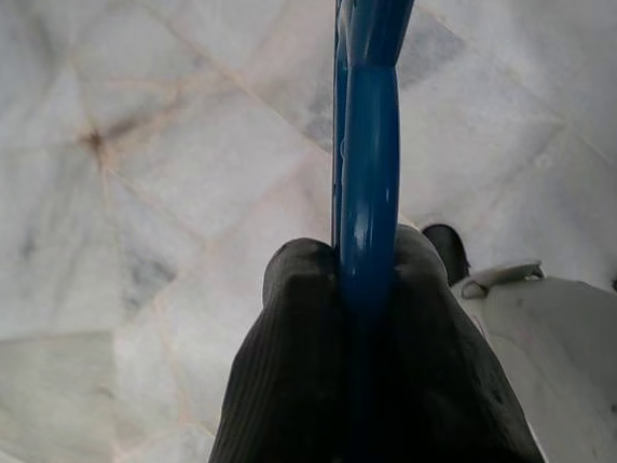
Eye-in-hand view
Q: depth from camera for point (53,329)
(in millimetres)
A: 745 millimeters.
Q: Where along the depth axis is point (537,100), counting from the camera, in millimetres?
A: 600 millimeters.
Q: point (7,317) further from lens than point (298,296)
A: Yes.
